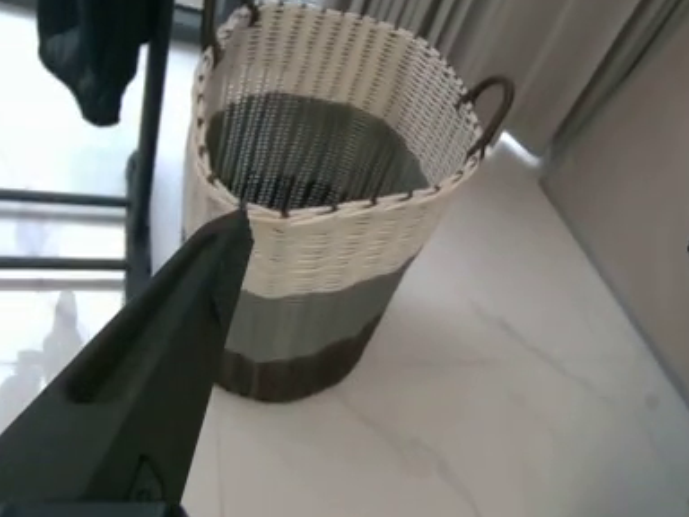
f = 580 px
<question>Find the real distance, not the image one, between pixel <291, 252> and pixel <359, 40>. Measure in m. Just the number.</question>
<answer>0.478</answer>
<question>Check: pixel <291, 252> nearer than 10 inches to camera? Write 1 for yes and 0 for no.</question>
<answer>0</answer>
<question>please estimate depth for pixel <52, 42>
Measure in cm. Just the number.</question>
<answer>79.0</answer>
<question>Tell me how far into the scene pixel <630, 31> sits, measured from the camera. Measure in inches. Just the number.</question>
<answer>57.6</answer>
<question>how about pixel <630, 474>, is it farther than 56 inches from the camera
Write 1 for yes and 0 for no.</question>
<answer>0</answer>
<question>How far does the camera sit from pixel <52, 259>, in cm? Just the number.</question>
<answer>98.2</answer>
